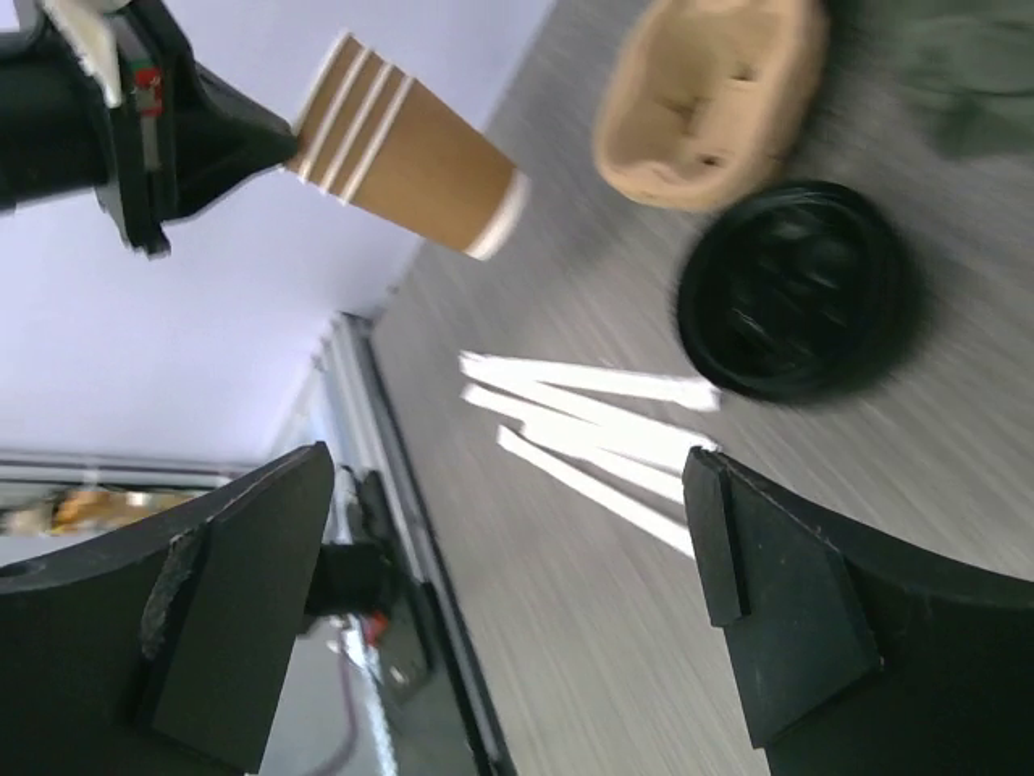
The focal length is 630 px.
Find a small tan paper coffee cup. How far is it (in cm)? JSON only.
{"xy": [385, 146], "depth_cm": 33.7}
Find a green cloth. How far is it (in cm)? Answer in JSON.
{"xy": [963, 52], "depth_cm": 23.3}
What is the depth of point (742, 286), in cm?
28.5
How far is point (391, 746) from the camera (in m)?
0.512
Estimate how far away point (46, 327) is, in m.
0.613
